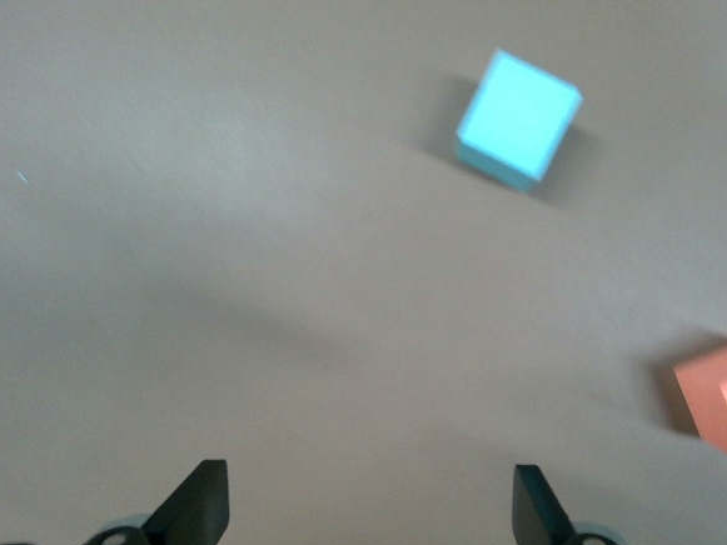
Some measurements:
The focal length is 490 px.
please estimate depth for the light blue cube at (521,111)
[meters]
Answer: 0.312
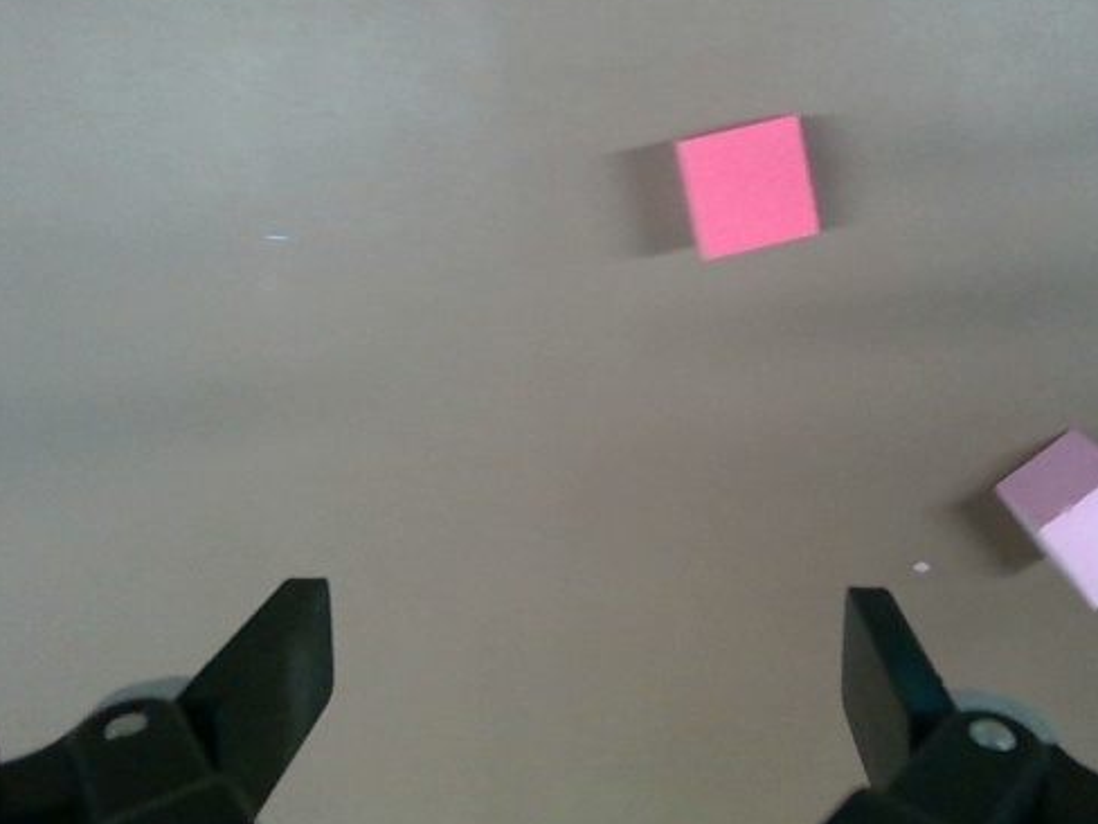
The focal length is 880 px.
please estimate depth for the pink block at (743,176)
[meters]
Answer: 0.430
